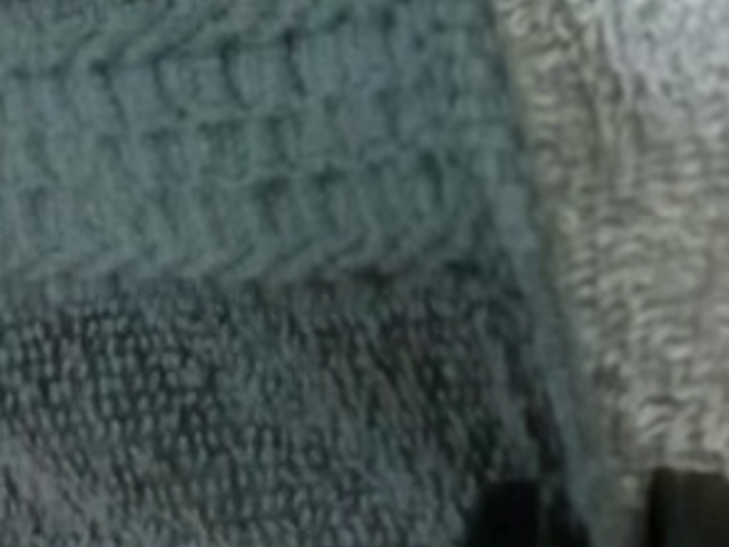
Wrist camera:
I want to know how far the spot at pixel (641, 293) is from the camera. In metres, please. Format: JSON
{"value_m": 0.117}

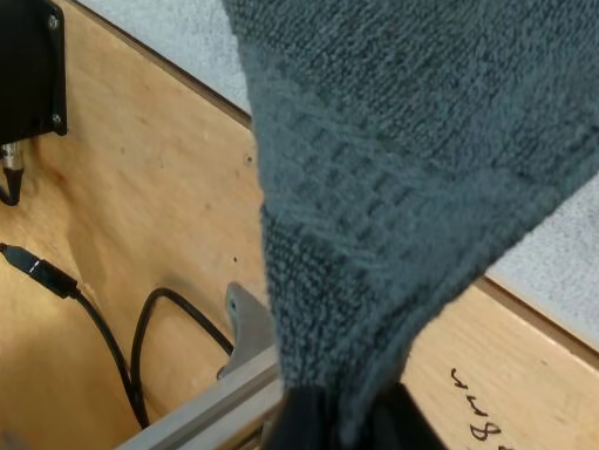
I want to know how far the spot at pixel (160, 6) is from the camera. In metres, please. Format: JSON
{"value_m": 0.382}

